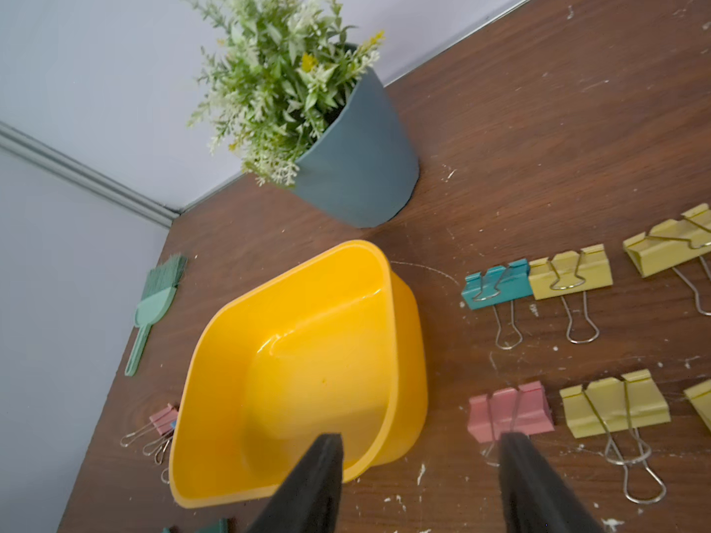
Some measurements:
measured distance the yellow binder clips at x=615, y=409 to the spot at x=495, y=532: 10.2 cm
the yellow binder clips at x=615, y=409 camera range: 17.1 cm
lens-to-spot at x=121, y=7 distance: 47.0 cm
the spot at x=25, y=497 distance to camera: 57.1 cm
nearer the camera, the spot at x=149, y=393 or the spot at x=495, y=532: the spot at x=495, y=532
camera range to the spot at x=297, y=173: 27.9 cm
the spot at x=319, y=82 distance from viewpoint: 23.3 cm
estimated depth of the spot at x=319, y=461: 8.1 cm
